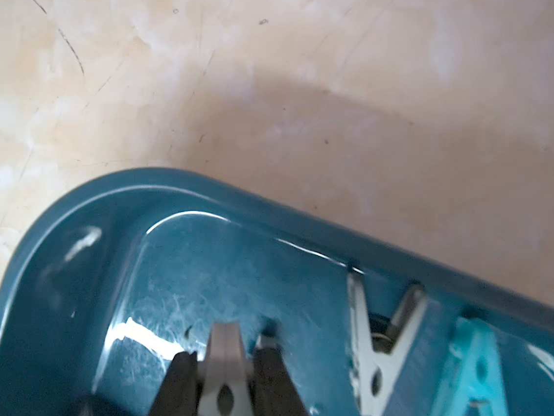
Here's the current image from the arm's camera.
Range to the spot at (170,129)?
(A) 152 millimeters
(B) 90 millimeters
(A) 152 millimeters

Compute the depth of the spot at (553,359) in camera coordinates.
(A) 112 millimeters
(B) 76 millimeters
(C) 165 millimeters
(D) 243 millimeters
(C) 165 millimeters

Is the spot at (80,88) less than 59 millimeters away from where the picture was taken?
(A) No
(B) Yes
(A) No

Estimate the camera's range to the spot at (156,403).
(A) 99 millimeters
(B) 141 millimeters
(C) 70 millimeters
(C) 70 millimeters

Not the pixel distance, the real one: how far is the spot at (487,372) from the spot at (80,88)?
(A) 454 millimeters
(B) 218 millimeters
(B) 218 millimeters

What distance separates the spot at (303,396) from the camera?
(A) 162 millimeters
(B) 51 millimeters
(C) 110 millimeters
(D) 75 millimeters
(A) 162 millimeters

